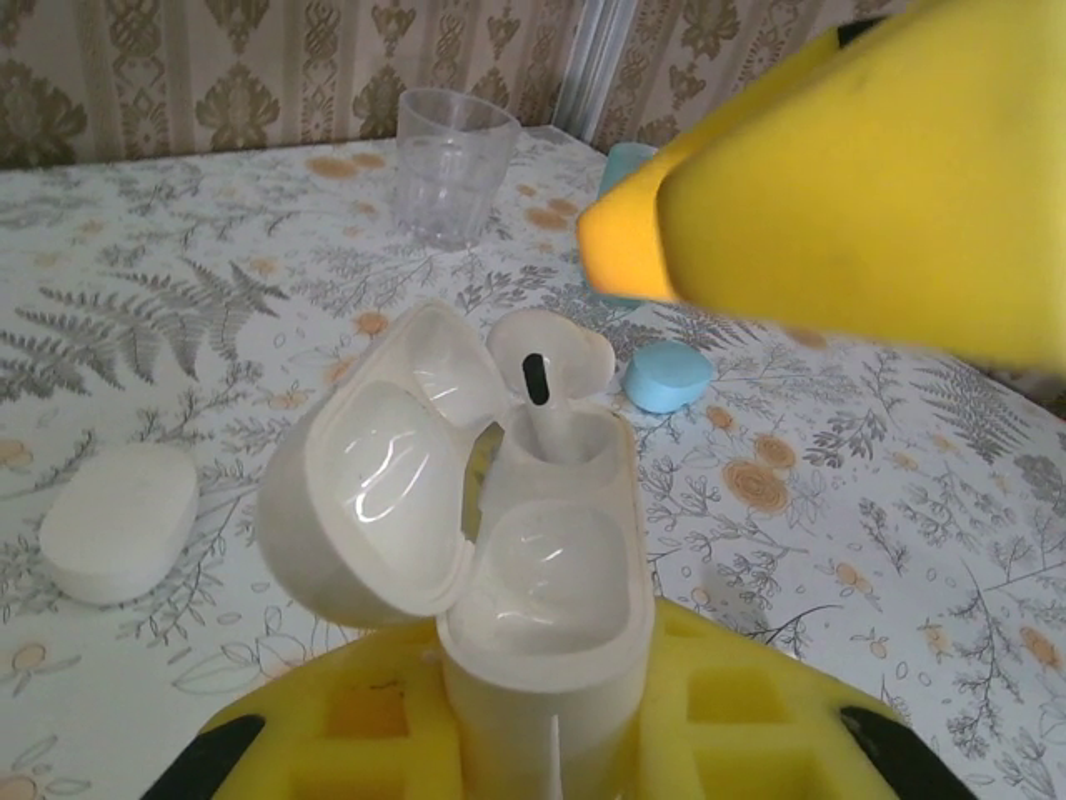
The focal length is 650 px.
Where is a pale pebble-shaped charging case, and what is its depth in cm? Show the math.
Location: (542, 604)
Edges: (357, 367), (641, 679)
Span in the image = √((641 − 357)² + (679 − 367)²) = 422 px
Physical span ≈ 4.2 cm
Depth = focal length × physical span ÷ span in the image = 650 × 4.2 ÷ 422 = 6.5 cm
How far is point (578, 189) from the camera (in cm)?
64.4
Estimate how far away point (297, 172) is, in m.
0.504
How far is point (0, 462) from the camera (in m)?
0.250
